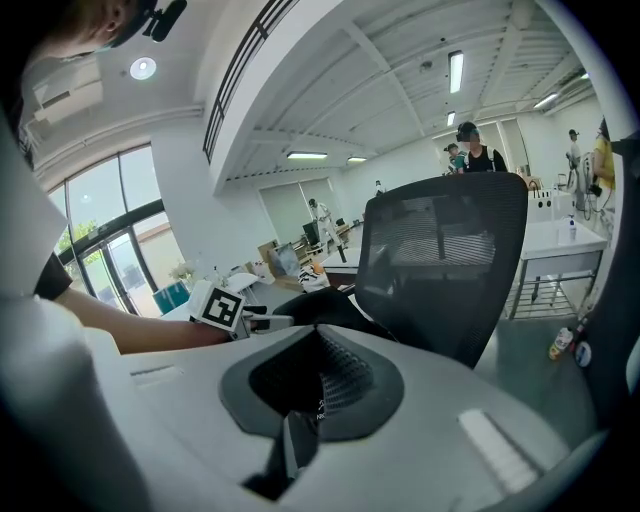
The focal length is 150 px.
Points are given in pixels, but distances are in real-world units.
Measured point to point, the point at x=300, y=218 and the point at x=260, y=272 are 2.43 metres apart.
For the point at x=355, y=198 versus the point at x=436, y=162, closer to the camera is the point at x=436, y=162.
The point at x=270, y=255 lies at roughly 4.01 metres from the camera.
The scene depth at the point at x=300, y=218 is 5.02 metres.
